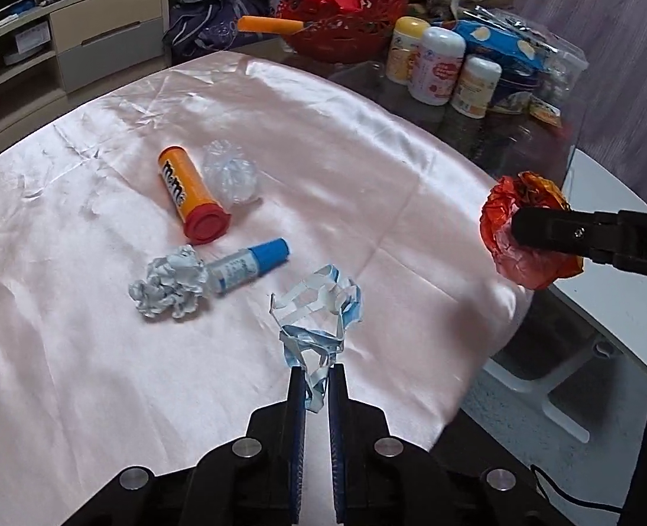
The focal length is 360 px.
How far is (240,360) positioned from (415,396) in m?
0.103

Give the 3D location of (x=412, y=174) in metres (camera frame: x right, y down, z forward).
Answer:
(0.081, -0.081, 0.319)

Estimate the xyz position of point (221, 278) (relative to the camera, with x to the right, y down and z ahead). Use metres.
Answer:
(-0.061, 0.009, 0.213)

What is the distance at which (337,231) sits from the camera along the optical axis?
0.268 metres

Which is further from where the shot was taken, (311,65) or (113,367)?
(311,65)

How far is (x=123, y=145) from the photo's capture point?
31.3 centimetres

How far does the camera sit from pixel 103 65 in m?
1.071

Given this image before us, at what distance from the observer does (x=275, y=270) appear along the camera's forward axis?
0.786 feet

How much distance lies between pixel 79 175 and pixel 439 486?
361 mm

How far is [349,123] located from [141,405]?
313mm

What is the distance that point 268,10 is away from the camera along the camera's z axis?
1367mm

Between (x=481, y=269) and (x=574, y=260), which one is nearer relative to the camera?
(x=574, y=260)

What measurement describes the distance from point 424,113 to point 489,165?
0.374 feet

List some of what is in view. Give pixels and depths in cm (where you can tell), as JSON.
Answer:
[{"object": "crushed clear plastic bottle", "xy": [231, 174]}, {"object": "blue cap", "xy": [270, 253], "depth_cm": 23.4}, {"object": "red openwork basket", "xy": [348, 18], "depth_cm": 39.7}, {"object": "torn blue-and-white paper strip", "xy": [318, 319]}, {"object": "glossy pale pink satin cloth", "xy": [23, 319], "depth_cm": 18.8}, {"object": "red cap", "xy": [207, 224], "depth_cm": 23.9}]

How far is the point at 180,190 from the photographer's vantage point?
0.246m

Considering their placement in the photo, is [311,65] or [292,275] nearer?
[292,275]

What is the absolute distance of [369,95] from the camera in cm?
44.3

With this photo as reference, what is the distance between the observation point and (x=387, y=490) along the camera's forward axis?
0.220ft
